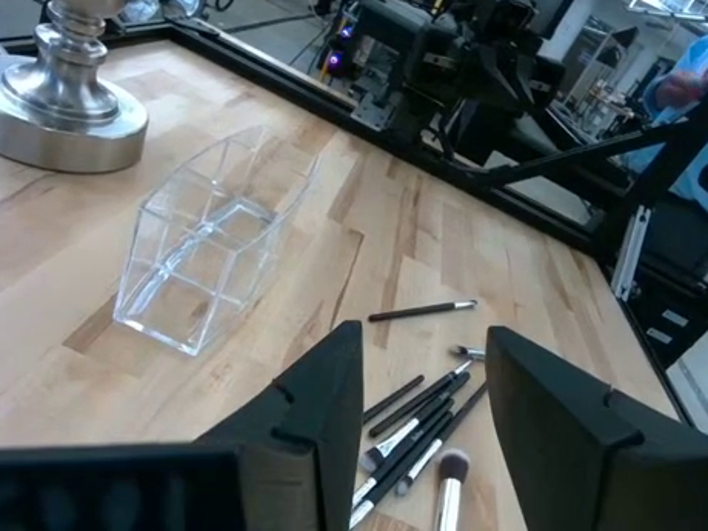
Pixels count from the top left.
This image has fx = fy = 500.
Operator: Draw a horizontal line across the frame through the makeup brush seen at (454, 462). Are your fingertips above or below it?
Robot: above
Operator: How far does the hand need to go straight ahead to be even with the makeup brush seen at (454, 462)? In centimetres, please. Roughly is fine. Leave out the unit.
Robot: 13
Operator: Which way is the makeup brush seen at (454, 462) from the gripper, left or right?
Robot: right
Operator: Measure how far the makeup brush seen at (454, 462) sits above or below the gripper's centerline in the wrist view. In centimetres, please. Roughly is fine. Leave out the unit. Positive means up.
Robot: -15
